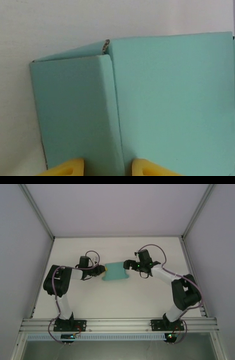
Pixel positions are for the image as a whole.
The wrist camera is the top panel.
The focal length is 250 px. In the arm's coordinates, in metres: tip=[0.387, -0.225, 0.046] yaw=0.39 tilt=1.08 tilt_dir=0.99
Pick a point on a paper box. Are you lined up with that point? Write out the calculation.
Paper box: pixel (175, 100)
Going straight down, the gripper lands at: (48, 163)
Gap right in the image: about 0.032 m
Gap up in the image: about 0.027 m
Image right, in the arm's axes = (cos(yaw), sin(yaw)) = (cos(0.39), sin(0.39)) = (0.925, 0.380)
Image up, in the arm's axes = (-sin(yaw), cos(yaw)) = (-0.380, 0.925)
Move = gap right * image right + gap up * image up = 0.032 * (0.925, 0.380) + 0.027 * (-0.380, 0.925) = (0.019, 0.037) m
Goal = tip + move = (0.387, -0.225) + (0.019, 0.037) = (0.406, -0.188) m
Distance to move = sqrt(0.019^2 + 0.037^2) = 0.042 m
Lined up (within 0.02 m)? 0.042 >= 0.02, so no
